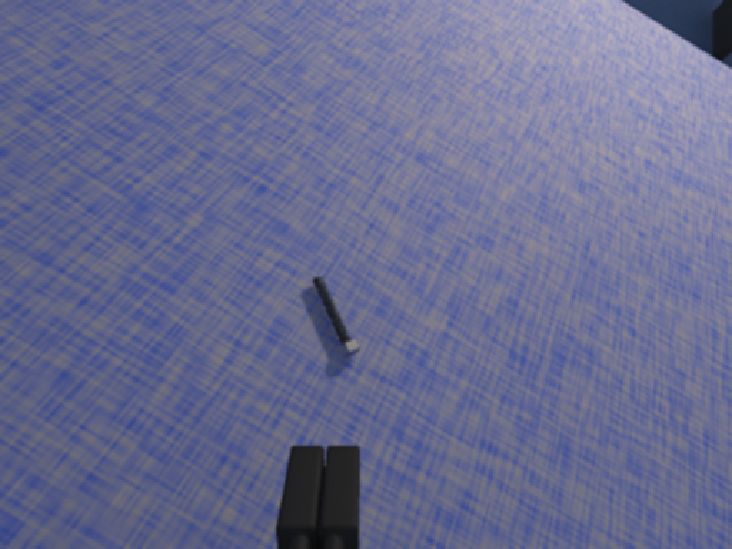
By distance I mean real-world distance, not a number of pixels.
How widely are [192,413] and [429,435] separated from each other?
91 millimetres

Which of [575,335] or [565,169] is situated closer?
[575,335]

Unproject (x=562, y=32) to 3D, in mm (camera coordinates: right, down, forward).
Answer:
(166, -204, 406)

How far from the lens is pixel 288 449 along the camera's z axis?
17.2 centimetres

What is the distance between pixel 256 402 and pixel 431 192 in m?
0.14

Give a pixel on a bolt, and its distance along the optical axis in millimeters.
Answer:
(336, 319), 198 millimeters

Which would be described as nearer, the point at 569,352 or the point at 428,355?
the point at 428,355

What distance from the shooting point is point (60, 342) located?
0.17 metres

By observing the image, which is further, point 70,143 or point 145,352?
point 70,143

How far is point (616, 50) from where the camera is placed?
1.381 ft

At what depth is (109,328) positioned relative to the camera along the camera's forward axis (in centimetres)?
17.4

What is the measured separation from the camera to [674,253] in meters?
0.30

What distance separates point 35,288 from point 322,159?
138 millimetres

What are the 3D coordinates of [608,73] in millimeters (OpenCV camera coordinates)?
(199, -165, 394)

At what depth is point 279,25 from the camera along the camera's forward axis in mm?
292

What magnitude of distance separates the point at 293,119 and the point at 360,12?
124 millimetres

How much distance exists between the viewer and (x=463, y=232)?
0.832 feet

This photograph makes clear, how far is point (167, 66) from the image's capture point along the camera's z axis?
0.25 m
